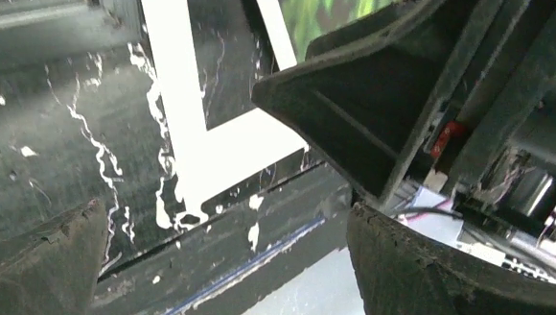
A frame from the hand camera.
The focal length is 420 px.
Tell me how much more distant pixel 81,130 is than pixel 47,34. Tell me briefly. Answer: Around 5.0 cm deeper.
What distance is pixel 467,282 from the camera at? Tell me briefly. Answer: Roughly 8.2 cm from the viewpoint.
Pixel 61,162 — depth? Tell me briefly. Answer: Roughly 20.3 cm from the viewpoint.
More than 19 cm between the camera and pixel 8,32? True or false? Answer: False.
